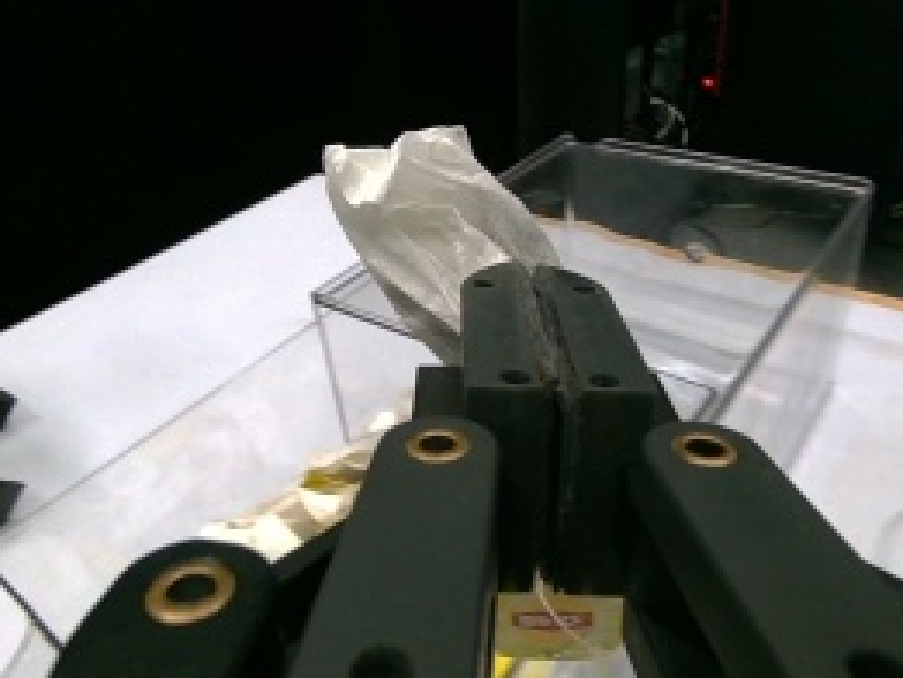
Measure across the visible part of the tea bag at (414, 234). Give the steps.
Real size: about 2.7 cm
Edges: (370, 271), (488, 174)
Apparent size = sqrt((488 - 370)^2 + (271 - 174)^2) = 153 px
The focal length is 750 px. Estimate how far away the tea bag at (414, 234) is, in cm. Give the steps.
Distance from the camera = focal length * real size / apparent size = 750 * 2.7 / 153 = 13.2 cm
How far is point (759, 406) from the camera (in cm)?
24.9
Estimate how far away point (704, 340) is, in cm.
41.9
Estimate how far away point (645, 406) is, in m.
0.080
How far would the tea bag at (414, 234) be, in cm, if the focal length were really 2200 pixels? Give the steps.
Distance from the camera = focal length * real size / apparent size = 2200 * 2.7 / 153 = 38.8 cm
